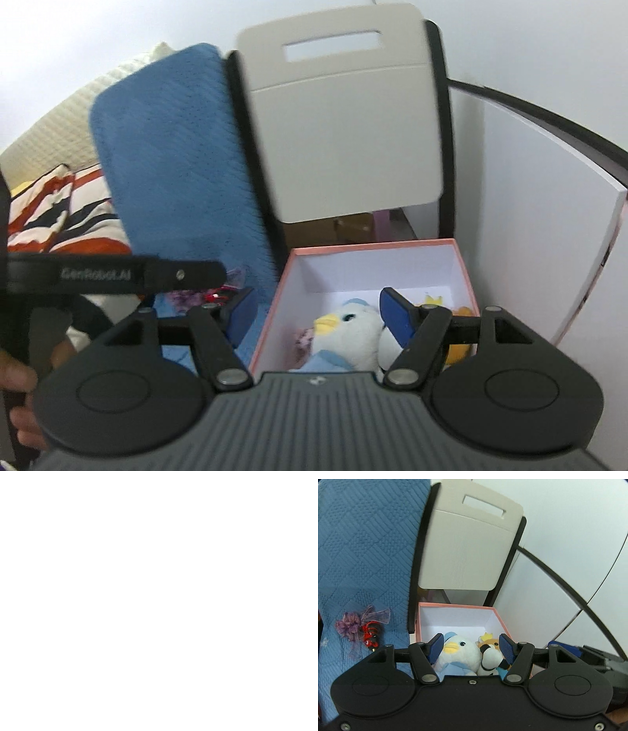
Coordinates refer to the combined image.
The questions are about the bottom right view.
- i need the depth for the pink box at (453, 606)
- The camera is 50.6 centimeters from the pink box at (453, 606).
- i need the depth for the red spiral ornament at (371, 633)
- The camera is 36.1 centimeters from the red spiral ornament at (371, 633).
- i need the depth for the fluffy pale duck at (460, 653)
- The camera is 36.6 centimeters from the fluffy pale duck at (460, 653).
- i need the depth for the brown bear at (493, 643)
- The camera is 46.0 centimeters from the brown bear at (493, 643).
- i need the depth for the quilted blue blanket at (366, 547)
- The camera is 26.8 centimeters from the quilted blue blanket at (366, 547).
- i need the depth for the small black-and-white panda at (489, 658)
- The camera is 37.3 centimeters from the small black-and-white panda at (489, 658).
